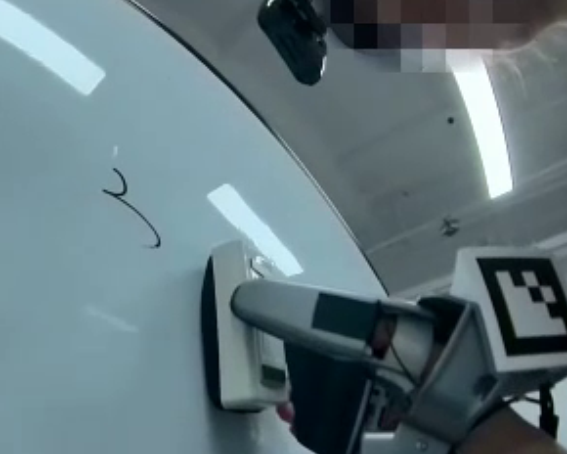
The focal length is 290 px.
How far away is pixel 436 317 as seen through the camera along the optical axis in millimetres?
145

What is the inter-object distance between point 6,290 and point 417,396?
0.191 m

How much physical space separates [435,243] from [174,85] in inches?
100.41

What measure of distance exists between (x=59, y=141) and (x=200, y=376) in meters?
0.173

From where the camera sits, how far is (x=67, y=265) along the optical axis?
0.119 meters

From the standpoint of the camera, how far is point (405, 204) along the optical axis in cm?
243.8

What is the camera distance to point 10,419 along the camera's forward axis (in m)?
0.061

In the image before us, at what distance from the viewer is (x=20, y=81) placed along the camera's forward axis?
0.488 ft

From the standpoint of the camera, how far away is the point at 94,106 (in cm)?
19.7

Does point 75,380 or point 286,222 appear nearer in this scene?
point 75,380

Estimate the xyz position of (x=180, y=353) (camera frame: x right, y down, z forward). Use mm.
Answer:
(-58, 72, 155)

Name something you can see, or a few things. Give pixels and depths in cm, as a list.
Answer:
- squiggle (130, 210): 17.6 cm
- eraser (239, 329): 16.6 cm

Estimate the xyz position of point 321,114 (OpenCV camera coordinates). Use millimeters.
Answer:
(255, -705, 2016)

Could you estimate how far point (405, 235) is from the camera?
8.153 feet

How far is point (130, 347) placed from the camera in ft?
0.416

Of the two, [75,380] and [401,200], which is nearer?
[75,380]

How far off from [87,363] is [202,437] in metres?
0.085

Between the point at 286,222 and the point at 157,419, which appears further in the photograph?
the point at 286,222
